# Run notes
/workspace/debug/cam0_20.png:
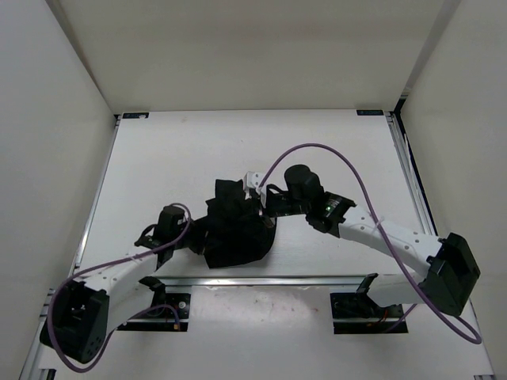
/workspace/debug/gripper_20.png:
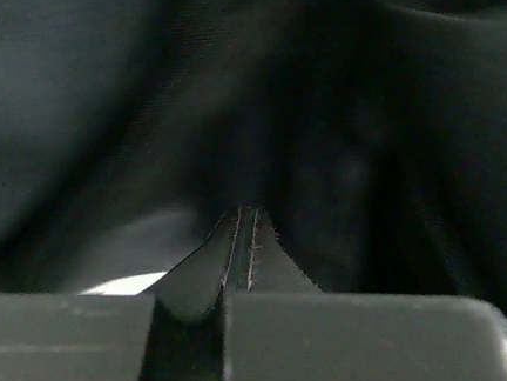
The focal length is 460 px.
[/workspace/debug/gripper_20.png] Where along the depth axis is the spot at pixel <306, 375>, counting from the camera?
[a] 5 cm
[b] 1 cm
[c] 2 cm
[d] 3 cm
d
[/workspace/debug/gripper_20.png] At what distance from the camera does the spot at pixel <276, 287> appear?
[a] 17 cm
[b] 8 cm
b
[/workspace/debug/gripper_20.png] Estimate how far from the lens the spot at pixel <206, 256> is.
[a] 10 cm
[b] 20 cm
a
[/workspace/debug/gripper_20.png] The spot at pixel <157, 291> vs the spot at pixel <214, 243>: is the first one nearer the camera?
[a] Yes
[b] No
a
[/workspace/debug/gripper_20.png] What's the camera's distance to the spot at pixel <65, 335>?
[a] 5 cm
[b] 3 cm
b
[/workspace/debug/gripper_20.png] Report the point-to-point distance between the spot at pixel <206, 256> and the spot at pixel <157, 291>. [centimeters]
2 cm
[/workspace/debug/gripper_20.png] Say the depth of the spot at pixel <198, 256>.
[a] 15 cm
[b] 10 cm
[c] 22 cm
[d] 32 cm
b
